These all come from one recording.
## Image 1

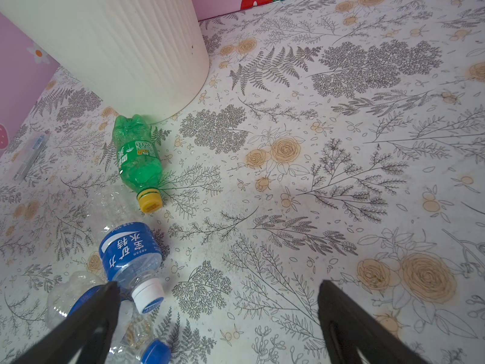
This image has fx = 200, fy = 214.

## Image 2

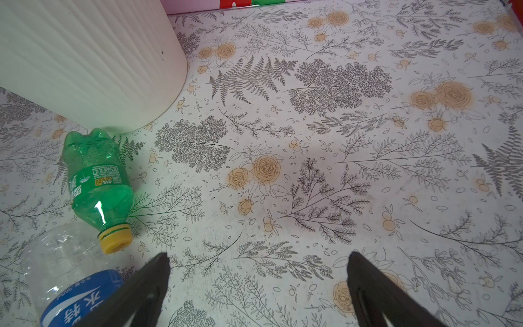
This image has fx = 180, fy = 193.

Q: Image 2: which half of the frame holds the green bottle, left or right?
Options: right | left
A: left
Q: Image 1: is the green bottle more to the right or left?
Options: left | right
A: left
